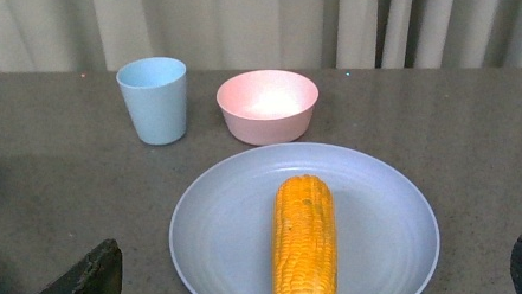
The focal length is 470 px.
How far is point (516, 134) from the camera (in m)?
0.565
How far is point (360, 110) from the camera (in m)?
0.615
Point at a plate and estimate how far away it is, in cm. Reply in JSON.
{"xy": [387, 230], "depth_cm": 41.7}
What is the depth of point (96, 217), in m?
0.451
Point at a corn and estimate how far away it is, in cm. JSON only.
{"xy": [303, 209], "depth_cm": 37.4}
